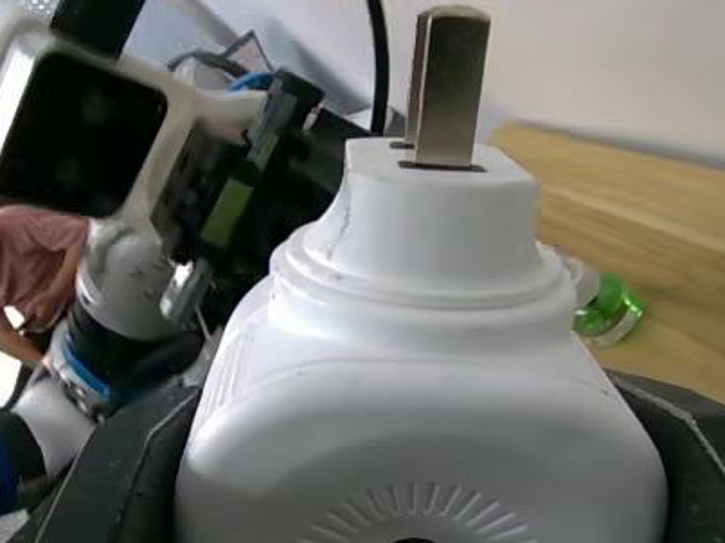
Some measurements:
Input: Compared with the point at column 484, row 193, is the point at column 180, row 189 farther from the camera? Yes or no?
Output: yes
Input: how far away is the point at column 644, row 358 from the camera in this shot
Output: 424 millimeters
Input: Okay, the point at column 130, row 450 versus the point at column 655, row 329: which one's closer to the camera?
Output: the point at column 130, row 450
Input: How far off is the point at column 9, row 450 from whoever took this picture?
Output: 339 millimeters
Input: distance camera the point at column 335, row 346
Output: 75 millimeters
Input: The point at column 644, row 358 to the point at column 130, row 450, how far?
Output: 402 millimeters
